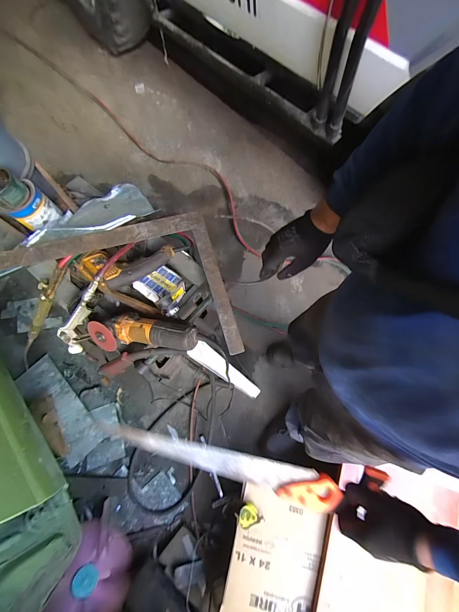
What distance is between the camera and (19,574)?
534 mm

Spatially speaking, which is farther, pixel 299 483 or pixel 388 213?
pixel 299 483

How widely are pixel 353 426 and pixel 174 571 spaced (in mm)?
1086

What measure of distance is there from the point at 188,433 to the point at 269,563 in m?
0.55

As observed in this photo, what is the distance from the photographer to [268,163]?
177.5 cm

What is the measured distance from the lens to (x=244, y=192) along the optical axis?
5.483ft

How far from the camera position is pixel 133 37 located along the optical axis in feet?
5.12

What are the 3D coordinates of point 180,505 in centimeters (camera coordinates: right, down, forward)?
(-21.6, 87.6, 119.9)

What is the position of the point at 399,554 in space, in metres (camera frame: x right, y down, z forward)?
(0.249, 0.363, 0.400)

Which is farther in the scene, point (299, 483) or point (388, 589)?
point (388, 589)

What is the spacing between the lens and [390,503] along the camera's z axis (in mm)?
430

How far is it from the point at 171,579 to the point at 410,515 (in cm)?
114.6

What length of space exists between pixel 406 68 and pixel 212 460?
1.25 metres

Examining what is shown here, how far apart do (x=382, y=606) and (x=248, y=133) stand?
2349 millimetres

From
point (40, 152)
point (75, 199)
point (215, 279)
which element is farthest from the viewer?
point (40, 152)

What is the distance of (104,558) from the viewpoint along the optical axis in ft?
3.50

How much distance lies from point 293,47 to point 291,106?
0.690 feet

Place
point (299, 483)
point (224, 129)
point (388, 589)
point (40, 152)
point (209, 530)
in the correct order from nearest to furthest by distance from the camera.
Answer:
point (299, 483) < point (388, 589) < point (209, 530) < point (40, 152) < point (224, 129)

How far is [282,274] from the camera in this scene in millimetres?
560

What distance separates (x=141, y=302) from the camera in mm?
719

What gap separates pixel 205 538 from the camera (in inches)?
45.40

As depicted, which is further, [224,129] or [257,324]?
[224,129]

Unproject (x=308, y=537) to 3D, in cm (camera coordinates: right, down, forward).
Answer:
(27.3, 80.3, 94.9)
